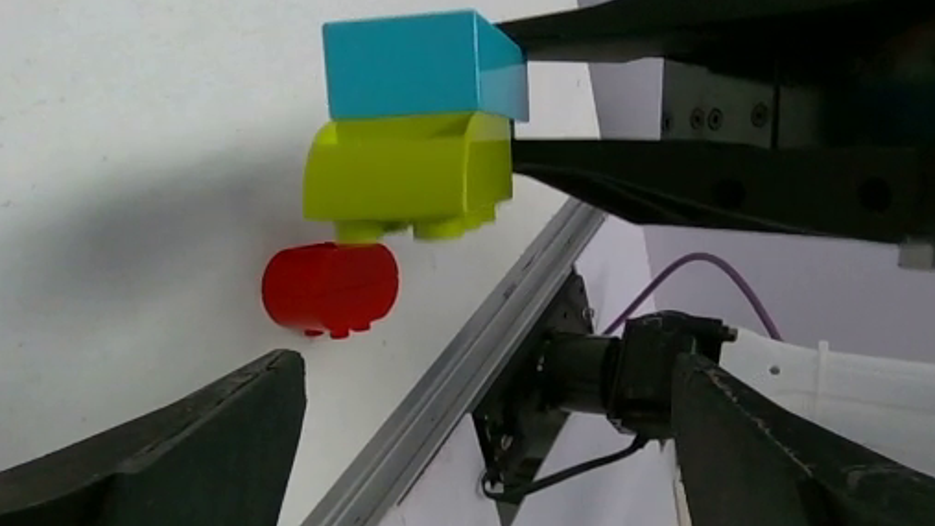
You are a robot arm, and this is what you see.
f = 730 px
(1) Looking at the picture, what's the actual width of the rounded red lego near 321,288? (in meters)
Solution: 0.042 m.
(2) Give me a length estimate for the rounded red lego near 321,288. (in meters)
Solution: 0.064 m.
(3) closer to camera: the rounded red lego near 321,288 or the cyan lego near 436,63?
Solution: The cyan lego.
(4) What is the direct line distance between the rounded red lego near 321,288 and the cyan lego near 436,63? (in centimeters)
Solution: 20.2 cm.
